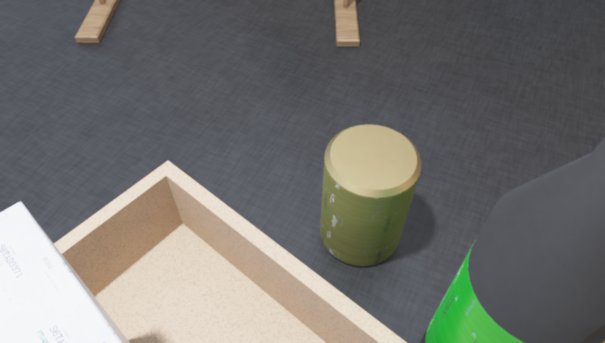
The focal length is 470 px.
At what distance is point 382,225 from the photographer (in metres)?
0.37

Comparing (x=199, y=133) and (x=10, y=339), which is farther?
(x=199, y=133)

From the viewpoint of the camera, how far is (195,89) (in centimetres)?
57.2

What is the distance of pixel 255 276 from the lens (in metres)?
0.40

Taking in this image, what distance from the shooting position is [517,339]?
0.753 ft

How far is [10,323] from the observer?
19.1 cm

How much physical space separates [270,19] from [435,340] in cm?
50.2

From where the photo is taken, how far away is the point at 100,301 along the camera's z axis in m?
0.40

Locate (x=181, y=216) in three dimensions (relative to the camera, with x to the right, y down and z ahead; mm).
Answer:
(-111, 42, 434)

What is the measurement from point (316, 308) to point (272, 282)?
1.85 inches

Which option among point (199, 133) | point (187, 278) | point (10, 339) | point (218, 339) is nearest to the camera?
point (10, 339)

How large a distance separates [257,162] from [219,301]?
159 mm

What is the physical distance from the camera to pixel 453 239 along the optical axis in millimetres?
440

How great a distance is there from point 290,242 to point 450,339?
18.5 cm

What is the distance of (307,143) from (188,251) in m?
0.17

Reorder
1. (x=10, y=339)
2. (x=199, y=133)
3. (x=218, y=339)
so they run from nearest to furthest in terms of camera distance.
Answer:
1. (x=10, y=339)
2. (x=218, y=339)
3. (x=199, y=133)

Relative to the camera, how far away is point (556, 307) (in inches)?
7.85

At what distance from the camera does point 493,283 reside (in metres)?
0.22

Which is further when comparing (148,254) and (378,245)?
(148,254)

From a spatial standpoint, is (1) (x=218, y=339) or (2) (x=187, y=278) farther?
(2) (x=187, y=278)

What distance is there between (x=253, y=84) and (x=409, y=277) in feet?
0.99

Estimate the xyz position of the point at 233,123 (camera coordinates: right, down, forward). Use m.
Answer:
(-0.078, -0.054, 0.535)

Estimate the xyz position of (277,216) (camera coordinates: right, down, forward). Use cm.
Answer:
(-2.4, 4.3, 45.5)
